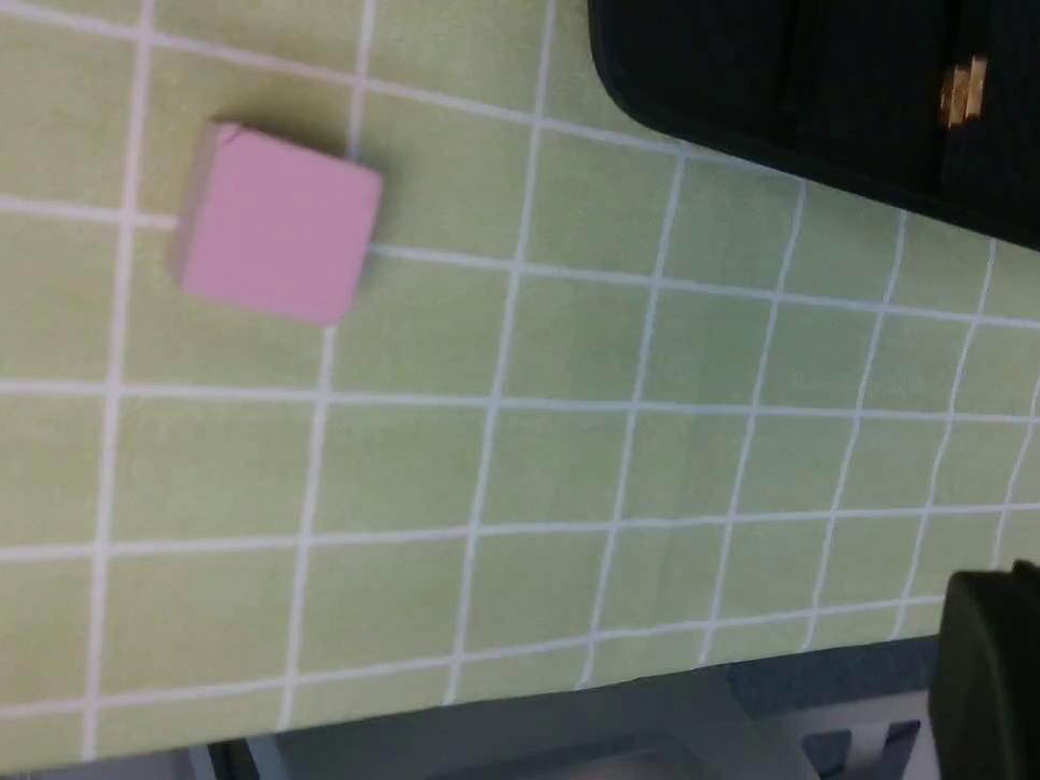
I'm about to grab the pink cube. How wide is it? Roughly is fine.
Answer: Approx. 4 centimetres
Of the pink cube and the green tablecloth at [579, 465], which sits deeper in the scene?
Answer: The green tablecloth
